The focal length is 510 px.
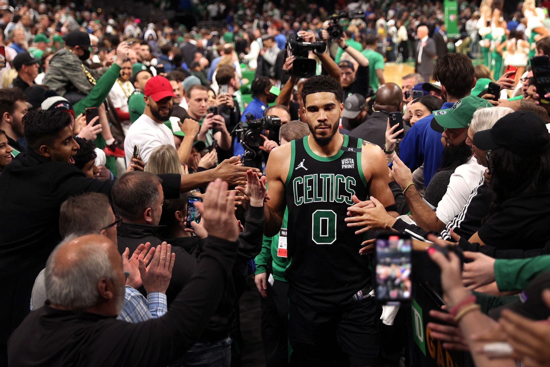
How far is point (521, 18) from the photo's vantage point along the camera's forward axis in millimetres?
16984

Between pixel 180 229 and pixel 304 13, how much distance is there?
102 ft

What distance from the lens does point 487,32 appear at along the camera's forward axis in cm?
1286

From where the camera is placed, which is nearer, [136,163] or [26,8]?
[136,163]

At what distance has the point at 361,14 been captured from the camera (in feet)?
22.4

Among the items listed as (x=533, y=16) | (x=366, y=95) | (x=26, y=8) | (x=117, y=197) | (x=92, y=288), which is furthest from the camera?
(x=26, y=8)

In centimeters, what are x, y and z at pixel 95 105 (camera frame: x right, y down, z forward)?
(-189, -82, 532)

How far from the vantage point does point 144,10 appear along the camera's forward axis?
1149 inches

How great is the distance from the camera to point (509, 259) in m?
2.10

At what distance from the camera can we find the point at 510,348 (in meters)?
1.43

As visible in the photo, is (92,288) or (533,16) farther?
(533,16)

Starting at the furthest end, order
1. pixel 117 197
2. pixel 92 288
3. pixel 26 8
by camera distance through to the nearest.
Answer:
pixel 26 8
pixel 117 197
pixel 92 288

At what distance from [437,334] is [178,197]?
1745mm

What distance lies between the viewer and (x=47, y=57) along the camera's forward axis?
8.22 metres

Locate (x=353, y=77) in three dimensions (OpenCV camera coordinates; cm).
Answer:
(107, -145, 689)

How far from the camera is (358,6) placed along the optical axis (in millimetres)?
29328

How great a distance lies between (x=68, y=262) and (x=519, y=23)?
17.0 metres

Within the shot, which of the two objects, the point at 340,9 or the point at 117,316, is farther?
the point at 340,9

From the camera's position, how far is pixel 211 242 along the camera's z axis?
1914 millimetres

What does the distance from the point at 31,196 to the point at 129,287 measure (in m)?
0.95

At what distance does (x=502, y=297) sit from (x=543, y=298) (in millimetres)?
590

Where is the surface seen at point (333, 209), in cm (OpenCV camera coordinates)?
(35, 16, 306)

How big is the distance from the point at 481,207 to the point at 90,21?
20.8 meters
